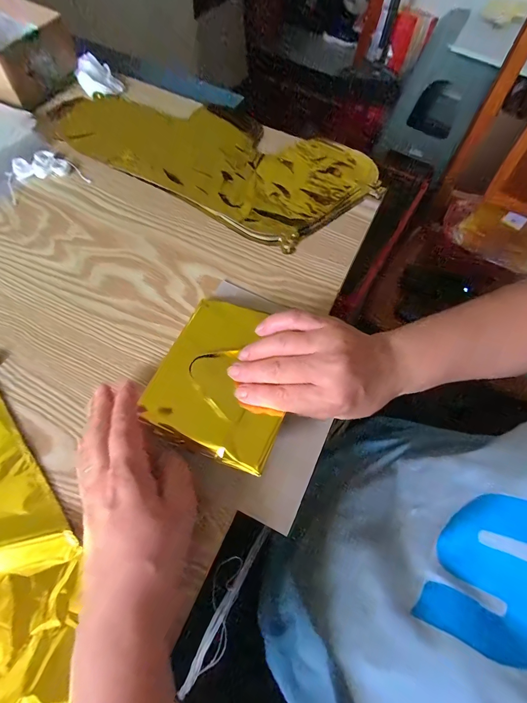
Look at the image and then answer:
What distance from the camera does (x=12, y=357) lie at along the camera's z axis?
0.320 m

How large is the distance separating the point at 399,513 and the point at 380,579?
61 mm

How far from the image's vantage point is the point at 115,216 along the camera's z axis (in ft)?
1.327

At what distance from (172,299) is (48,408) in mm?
154

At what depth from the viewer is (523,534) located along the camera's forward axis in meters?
0.163

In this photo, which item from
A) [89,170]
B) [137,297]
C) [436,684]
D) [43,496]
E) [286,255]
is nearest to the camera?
[436,684]

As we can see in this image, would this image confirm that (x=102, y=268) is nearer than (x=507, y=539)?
No

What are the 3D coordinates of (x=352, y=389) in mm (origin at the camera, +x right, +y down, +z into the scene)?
(62, 26, 232)

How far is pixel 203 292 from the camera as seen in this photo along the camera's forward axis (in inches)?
14.29

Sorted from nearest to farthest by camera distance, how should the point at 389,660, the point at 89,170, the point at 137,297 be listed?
the point at 389,660, the point at 137,297, the point at 89,170

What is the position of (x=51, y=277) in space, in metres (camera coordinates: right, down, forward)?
(-0.228, -0.080, 0.362)

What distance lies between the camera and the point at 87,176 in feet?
1.421

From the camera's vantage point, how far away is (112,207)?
41.0 cm

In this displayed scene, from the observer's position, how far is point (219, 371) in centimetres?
29.9

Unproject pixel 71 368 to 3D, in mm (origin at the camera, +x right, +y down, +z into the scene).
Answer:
(-182, 17, 318)

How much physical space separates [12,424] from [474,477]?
0.357 m

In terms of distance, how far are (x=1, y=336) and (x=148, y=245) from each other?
17.4cm

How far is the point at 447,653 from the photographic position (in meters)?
0.154

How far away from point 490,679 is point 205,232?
0.414 meters

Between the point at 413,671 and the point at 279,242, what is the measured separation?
37.1cm

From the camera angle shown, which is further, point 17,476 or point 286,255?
point 286,255

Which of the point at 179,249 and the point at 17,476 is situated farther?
the point at 179,249

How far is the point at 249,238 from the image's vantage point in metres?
0.401
